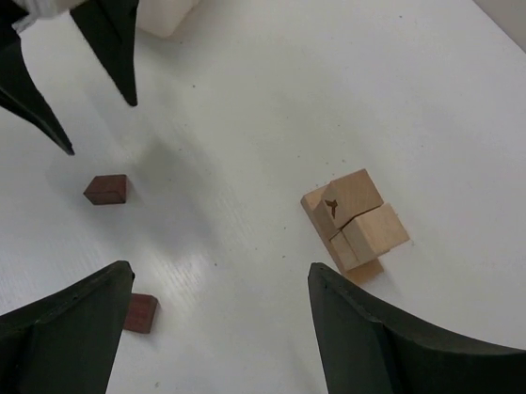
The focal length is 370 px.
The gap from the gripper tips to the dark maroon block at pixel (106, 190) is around 20.8 cm.
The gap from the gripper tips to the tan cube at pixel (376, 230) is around 15.3 cm.
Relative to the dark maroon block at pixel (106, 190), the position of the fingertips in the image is lower.
